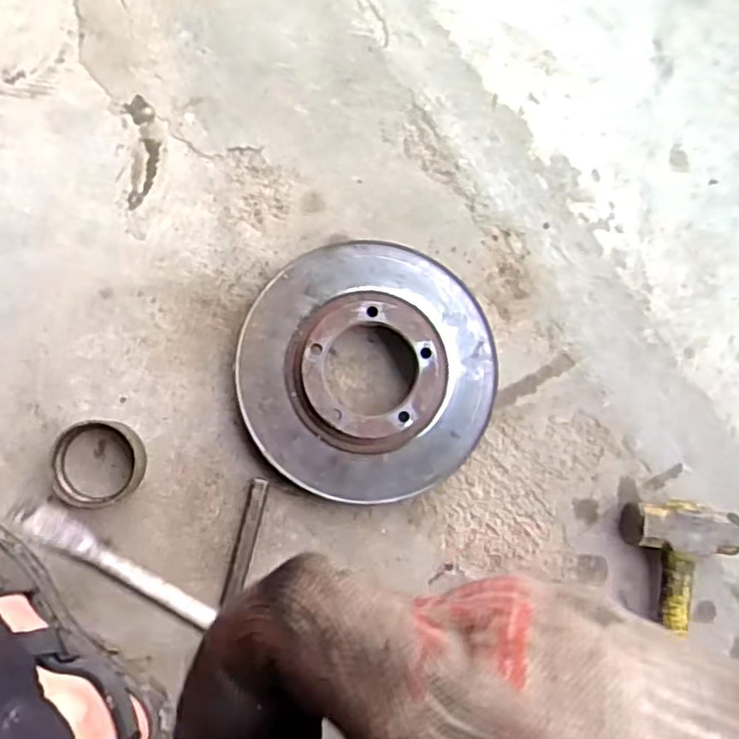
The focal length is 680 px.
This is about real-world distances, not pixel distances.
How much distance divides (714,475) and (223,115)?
626mm

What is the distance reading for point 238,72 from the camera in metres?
0.681

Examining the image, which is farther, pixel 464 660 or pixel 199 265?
pixel 199 265

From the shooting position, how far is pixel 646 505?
657 mm

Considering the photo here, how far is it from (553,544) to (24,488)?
0.507 meters

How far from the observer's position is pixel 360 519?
2.165ft

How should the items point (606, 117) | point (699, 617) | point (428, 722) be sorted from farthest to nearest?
1. point (606, 117)
2. point (699, 617)
3. point (428, 722)

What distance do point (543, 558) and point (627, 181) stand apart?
1.370ft

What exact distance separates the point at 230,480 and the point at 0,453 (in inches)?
8.34

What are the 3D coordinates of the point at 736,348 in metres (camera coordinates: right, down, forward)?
(0.411, -0.023, 0.757)

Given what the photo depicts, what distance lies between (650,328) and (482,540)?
0.950 feet

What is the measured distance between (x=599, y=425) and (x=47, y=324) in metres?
0.553

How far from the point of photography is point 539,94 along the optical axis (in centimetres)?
74.1

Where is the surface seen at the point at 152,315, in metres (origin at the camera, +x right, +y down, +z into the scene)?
(-0.209, -0.052, 0.651)

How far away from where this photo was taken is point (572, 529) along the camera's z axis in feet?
2.231

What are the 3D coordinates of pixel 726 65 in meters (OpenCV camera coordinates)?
(0.437, -0.372, 0.827)

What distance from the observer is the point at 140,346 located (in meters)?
0.647

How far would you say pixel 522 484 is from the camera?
2.235 feet

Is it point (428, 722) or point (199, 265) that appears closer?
point (428, 722)

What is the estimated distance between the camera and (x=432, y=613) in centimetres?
15.5

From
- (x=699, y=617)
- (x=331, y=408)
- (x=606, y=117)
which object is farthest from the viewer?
(x=606, y=117)

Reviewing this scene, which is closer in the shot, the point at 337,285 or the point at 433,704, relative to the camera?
the point at 433,704

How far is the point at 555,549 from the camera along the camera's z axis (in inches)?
26.48
